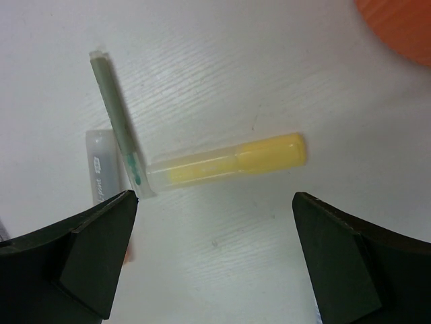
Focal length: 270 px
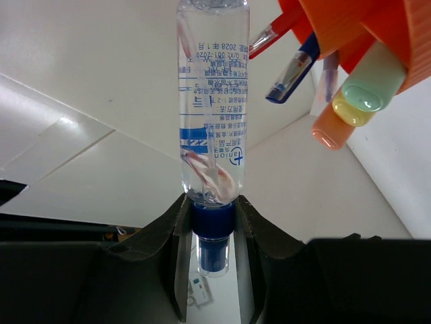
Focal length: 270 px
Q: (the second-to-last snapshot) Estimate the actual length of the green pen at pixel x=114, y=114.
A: I'd put the green pen at pixel x=114, y=114 at 12 cm.
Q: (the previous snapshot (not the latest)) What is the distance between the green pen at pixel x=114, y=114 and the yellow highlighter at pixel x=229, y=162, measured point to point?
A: Just about 10 cm.
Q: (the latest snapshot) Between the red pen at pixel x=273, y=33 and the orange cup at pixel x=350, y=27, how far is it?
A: My estimate is 6 cm.
